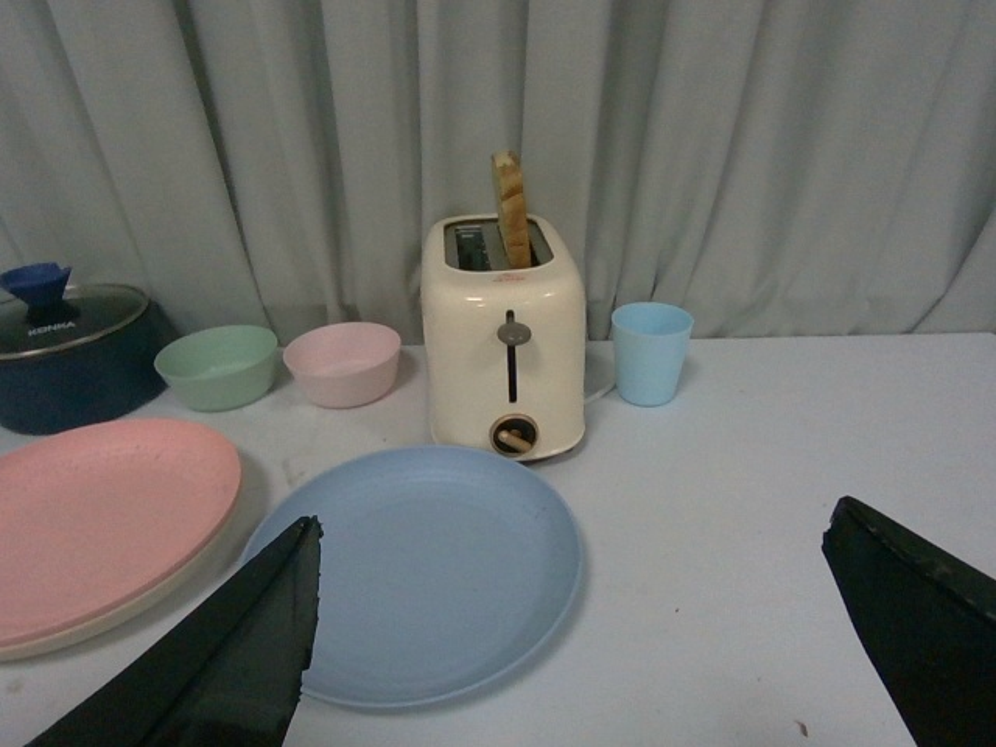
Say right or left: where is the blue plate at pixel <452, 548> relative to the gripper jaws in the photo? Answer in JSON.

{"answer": "left"}

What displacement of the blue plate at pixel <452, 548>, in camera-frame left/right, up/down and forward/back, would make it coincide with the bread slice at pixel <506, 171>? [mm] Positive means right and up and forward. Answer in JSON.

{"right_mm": 40, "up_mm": 288, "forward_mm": 53}

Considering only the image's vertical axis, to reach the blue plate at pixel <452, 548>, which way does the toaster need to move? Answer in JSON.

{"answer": "down"}

